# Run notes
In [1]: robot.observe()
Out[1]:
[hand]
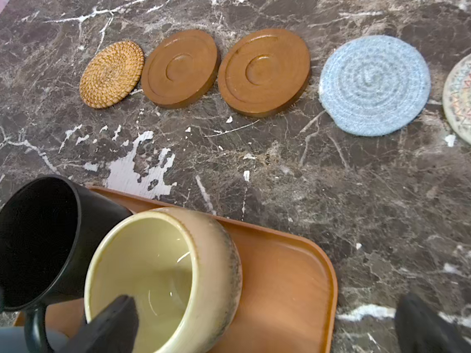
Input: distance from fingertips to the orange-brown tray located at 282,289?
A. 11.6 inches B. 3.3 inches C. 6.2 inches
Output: C
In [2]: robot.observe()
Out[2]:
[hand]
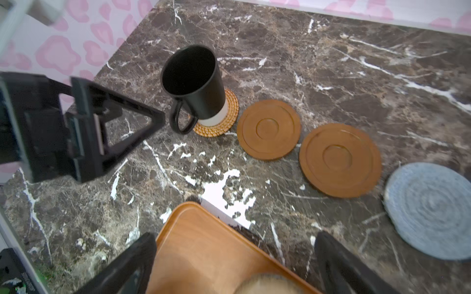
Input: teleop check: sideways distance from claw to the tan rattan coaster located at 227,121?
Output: 0.4 inches left
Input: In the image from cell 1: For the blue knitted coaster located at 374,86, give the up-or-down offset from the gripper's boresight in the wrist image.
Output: 0.6 inches up
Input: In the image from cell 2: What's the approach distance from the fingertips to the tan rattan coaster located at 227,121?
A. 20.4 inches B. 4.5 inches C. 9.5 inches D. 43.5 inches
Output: C
